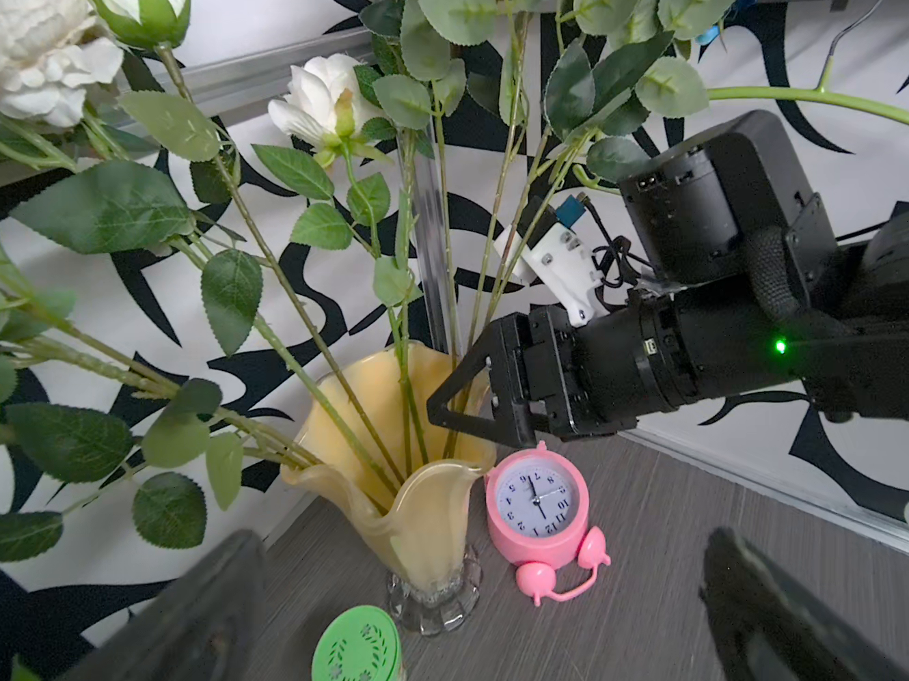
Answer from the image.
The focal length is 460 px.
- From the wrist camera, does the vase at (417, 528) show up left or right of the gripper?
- left
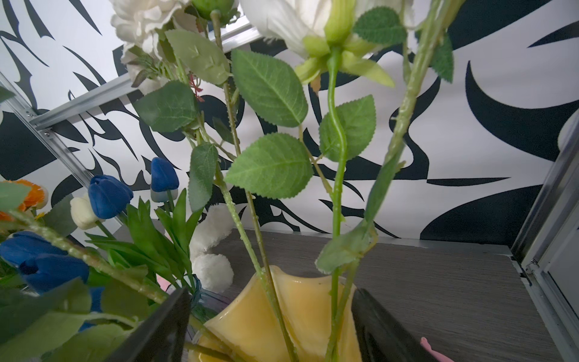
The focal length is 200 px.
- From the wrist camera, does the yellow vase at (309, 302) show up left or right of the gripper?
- right
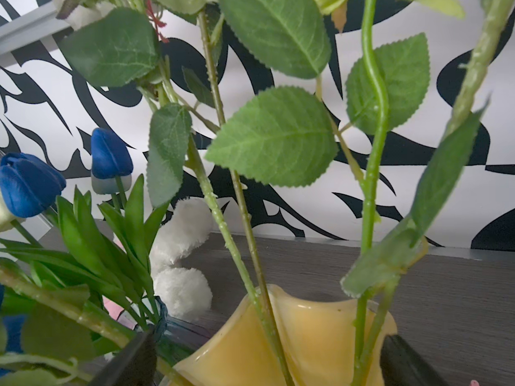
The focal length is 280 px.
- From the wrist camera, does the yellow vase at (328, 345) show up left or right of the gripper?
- right
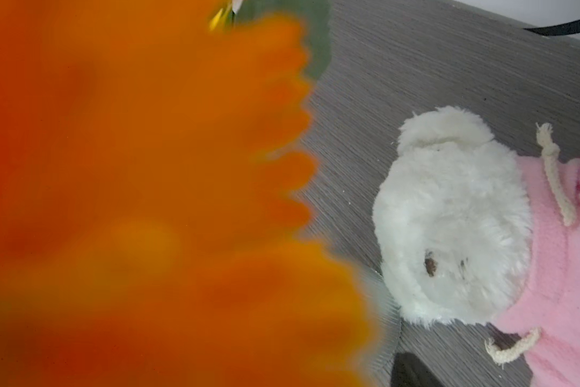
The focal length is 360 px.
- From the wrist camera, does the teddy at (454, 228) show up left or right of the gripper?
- right
